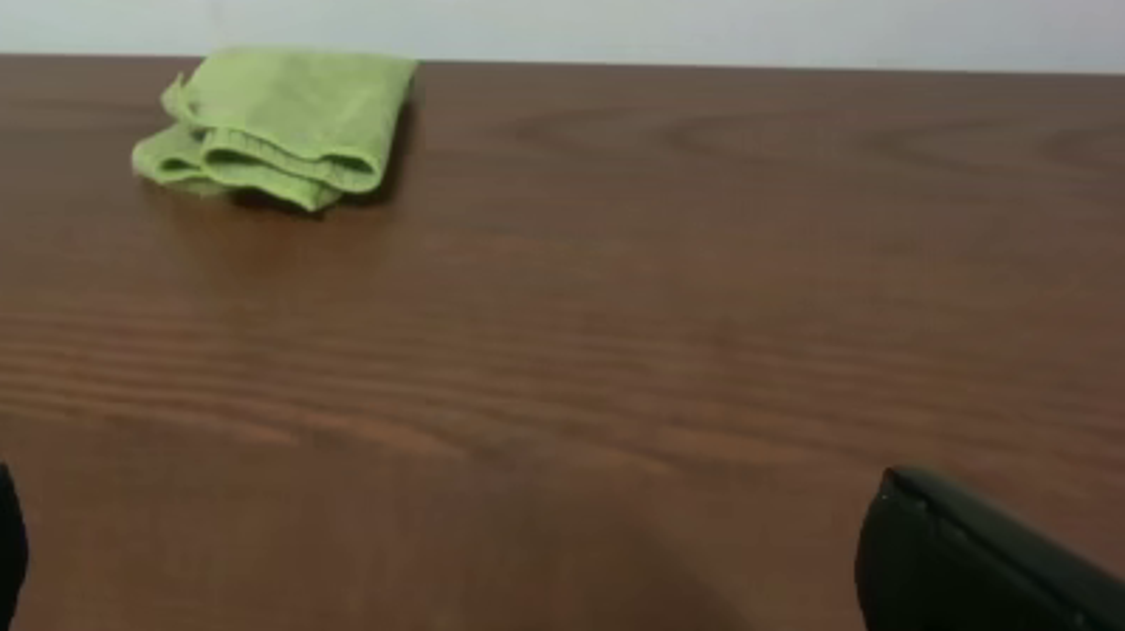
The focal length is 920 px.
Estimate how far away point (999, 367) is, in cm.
35.1
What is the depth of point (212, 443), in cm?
33.6
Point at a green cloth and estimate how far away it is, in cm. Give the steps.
Position in the image: (286, 114)
Endpoints: (164, 105), (389, 139)
Apparent span = sqrt((389 - 164)^2 + (139 - 105)^2) = 228 px
True span ≈ 12.5 cm
Distance = focal length * true span / apparent span = 920 * 12.5 / 228 = 50.4 cm
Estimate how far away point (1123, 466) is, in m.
0.307
